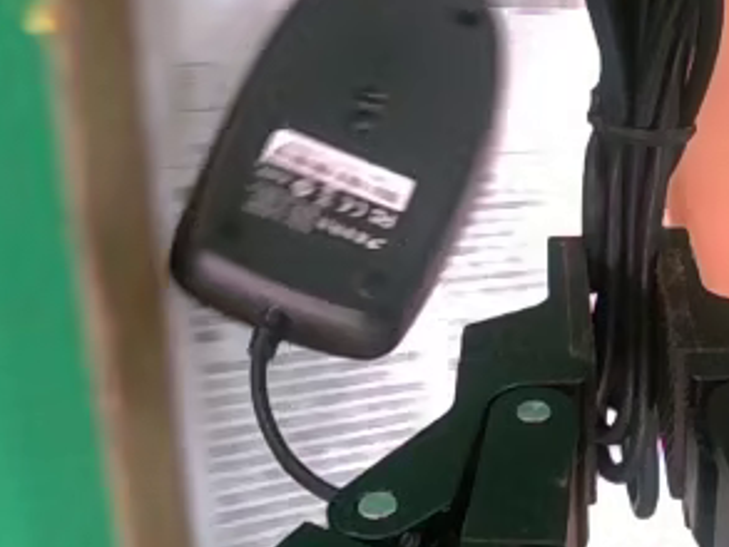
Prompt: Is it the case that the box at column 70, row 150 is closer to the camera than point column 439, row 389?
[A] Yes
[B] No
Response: A

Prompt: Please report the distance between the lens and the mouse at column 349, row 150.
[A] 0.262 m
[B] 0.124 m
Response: A

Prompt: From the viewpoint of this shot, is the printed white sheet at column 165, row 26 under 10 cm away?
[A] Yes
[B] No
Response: B

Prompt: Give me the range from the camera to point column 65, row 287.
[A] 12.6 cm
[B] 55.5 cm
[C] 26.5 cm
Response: C

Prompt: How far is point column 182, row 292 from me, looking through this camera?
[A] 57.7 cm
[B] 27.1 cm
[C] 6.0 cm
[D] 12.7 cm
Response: B

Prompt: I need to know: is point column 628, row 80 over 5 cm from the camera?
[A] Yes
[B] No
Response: A

